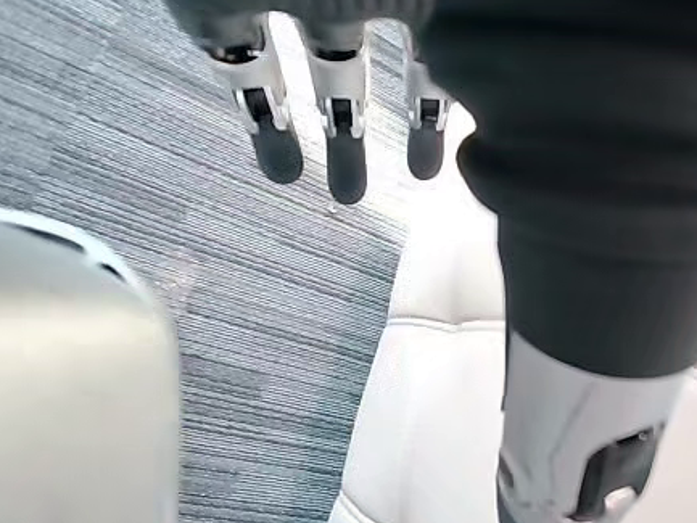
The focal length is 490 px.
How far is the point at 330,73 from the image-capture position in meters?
0.15

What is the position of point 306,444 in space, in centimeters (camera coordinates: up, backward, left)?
(-22.5, -59.8, 5.0)

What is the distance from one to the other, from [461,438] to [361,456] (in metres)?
0.15

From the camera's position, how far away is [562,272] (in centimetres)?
5.8

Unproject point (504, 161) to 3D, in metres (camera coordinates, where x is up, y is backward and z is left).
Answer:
(0.012, -0.059, -0.019)

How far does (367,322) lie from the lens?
64.6 cm

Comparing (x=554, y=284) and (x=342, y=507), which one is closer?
(x=554, y=284)

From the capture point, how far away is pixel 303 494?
23.16 inches

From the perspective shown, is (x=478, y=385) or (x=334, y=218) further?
(x=334, y=218)

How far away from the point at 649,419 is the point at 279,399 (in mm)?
569

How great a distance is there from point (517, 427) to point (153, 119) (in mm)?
616

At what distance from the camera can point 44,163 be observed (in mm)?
565

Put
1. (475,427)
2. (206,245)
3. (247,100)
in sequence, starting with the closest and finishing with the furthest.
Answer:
(247,100), (475,427), (206,245)

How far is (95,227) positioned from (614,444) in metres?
0.59

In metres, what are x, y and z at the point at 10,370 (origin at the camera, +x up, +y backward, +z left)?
(-0.024, -0.116, 0.072)

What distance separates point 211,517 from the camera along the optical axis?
554mm

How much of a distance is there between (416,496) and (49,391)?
0.33m

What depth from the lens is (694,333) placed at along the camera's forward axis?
55 mm

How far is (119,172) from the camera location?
58.5 cm

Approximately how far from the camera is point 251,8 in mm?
75

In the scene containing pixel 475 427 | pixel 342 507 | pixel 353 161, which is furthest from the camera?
pixel 342 507

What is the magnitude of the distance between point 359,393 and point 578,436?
58.4 centimetres

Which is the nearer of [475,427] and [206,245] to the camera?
[475,427]
